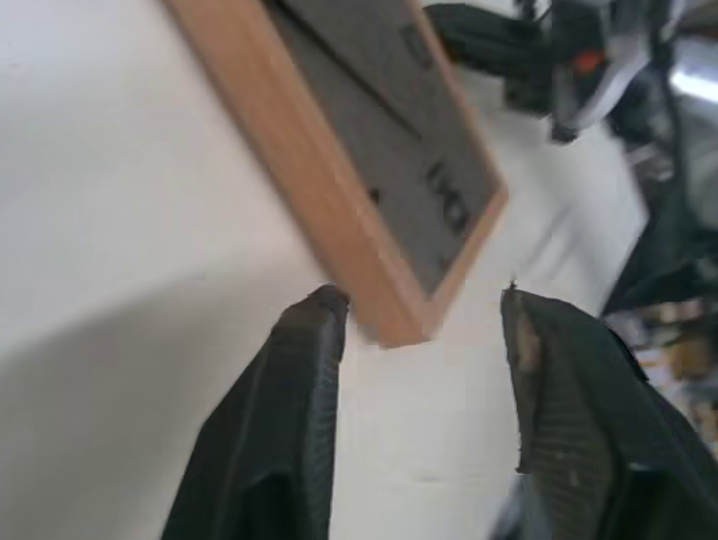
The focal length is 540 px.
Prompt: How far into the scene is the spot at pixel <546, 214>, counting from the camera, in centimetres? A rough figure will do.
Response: Roughly 35 cm.

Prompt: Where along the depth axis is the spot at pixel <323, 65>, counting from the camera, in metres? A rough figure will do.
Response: Roughly 0.17 m.

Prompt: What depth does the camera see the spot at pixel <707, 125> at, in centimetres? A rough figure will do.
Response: Roughly 30 cm.

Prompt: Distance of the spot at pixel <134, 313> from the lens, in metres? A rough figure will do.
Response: Roughly 0.12 m.

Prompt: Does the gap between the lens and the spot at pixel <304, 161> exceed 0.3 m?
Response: No.

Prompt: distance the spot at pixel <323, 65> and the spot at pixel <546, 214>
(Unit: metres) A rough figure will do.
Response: Roughly 0.24 m.

